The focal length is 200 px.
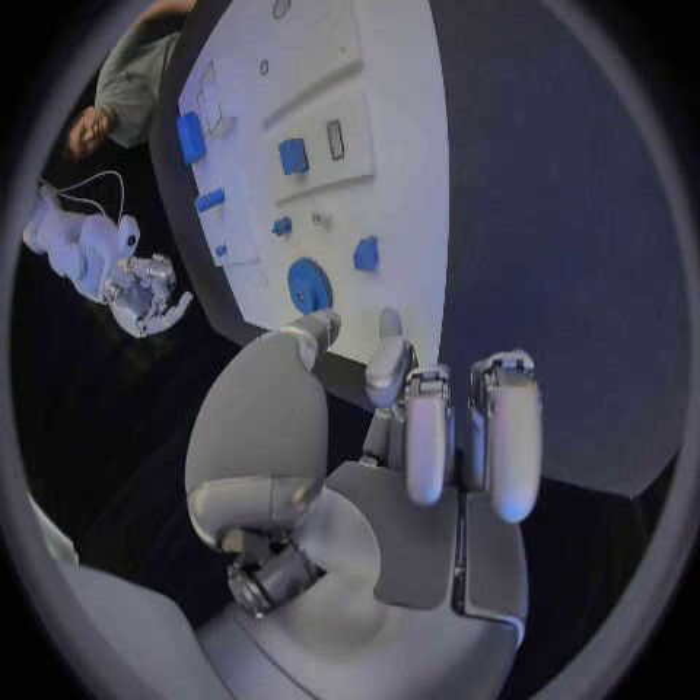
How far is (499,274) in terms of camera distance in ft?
0.39

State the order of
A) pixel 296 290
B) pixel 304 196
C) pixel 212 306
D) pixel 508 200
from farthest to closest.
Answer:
pixel 212 306 → pixel 296 290 → pixel 304 196 → pixel 508 200

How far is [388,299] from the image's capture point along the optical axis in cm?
18.5

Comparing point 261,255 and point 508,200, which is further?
point 261,255

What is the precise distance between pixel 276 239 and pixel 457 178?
19.5 cm

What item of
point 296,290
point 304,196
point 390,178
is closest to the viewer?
point 390,178

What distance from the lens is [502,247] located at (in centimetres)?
10.8

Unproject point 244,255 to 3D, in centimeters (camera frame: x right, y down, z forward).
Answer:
(-15.7, -11.1, 25.4)

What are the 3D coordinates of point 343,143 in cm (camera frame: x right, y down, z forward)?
(-0.6, -12.1, 11.6)

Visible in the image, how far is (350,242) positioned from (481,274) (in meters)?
0.11

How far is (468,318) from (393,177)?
110mm

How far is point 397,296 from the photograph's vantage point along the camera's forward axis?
0.586 feet

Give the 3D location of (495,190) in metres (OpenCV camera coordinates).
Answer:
(0.091, -0.081, 0.091)

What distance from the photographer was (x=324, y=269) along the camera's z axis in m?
0.20

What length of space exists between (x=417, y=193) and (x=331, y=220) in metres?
0.08

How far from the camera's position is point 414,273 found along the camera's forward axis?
0.513 ft

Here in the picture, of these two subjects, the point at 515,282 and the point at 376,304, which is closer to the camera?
the point at 515,282

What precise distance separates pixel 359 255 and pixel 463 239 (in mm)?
78

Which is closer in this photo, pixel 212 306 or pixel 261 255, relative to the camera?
pixel 261 255

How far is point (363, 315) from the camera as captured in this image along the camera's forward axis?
213 millimetres

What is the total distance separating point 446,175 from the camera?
0.10m

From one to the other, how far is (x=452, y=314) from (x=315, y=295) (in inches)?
5.50

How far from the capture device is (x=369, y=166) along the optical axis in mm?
118
